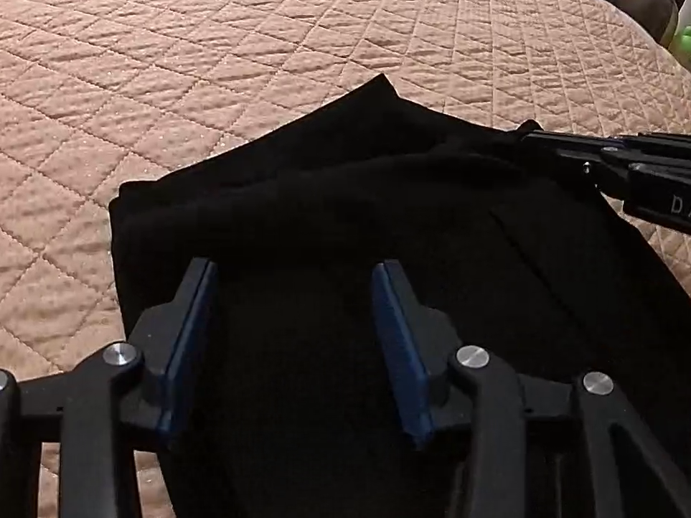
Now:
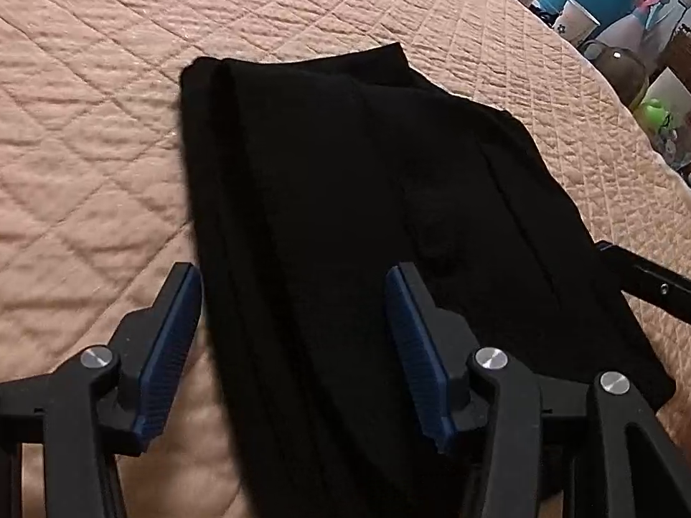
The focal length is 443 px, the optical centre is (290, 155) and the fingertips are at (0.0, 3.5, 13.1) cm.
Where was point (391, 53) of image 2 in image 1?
[378, 90]
